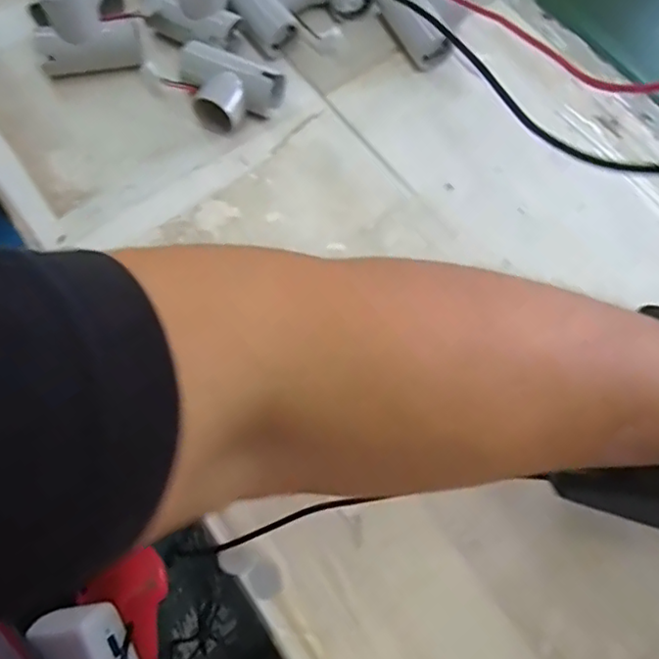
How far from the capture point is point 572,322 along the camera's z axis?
213 millimetres

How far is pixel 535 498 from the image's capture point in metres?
0.34

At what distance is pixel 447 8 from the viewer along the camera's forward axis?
452 millimetres

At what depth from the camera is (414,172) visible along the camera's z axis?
0.43 m

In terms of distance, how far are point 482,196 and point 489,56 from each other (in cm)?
11.8

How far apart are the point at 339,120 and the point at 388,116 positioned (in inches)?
1.46

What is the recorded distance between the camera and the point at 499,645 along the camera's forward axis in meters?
0.32

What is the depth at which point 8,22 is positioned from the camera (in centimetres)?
44.0

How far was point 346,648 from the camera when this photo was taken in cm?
32.6

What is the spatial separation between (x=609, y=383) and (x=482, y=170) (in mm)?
258

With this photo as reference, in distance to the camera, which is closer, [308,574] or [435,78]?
[308,574]

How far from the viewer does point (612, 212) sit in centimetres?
41.7

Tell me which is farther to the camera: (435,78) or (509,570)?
(435,78)

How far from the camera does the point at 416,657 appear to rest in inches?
12.74

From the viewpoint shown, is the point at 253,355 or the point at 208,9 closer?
the point at 253,355

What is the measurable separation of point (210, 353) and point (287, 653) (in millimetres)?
241

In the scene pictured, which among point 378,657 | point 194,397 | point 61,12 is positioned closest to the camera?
point 194,397

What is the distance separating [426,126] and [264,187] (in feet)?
0.43

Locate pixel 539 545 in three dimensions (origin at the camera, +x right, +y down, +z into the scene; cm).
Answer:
(11.6, 12.0, 33.8)

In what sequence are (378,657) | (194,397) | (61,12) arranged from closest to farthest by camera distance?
(194,397) < (378,657) < (61,12)

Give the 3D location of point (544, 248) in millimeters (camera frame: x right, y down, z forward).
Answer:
(153, -59, 419)

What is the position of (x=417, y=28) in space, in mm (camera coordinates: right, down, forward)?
(68, -233, 441)

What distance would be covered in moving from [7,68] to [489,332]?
0.43m
